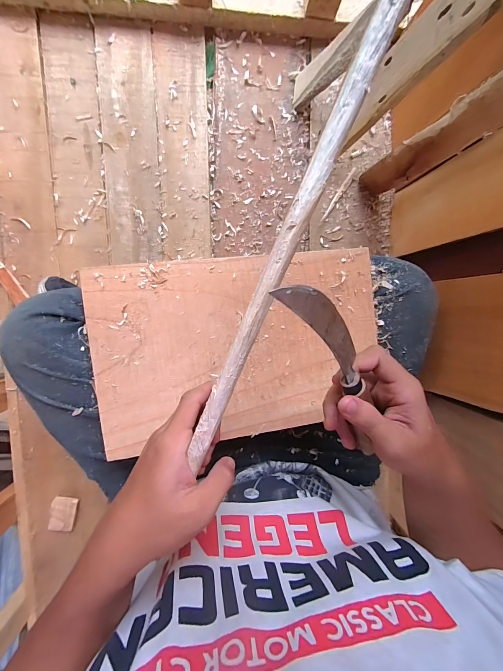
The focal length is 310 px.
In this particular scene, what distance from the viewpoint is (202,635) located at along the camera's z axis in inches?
8.57

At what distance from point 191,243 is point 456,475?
0.50 meters

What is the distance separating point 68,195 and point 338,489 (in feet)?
2.02

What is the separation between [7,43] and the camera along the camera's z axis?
49.1 cm

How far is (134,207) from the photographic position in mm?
542

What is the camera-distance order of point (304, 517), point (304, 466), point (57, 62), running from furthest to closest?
point (57, 62) → point (304, 466) → point (304, 517)

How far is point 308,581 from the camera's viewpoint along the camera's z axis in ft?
0.87

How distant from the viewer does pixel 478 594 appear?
23.8 cm

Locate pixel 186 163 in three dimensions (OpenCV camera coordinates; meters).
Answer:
(-0.115, -0.301, 0.544)

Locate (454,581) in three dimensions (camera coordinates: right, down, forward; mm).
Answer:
(163, 198, 249)

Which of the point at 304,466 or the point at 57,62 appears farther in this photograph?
the point at 57,62

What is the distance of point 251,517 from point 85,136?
63.1 centimetres

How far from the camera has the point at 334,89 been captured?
552 millimetres

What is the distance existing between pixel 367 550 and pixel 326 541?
0.04 metres

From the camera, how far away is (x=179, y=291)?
339 millimetres

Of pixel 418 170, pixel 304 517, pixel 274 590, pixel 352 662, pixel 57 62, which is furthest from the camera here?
pixel 57 62

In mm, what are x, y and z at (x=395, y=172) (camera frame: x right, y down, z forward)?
(229, -259, 493)

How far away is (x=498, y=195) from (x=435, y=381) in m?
0.26

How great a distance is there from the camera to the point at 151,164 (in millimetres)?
539

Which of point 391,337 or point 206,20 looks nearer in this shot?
point 391,337

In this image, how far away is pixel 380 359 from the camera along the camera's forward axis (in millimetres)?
244

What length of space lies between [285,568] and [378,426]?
16.3 cm

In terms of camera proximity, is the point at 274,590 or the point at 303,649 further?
the point at 274,590
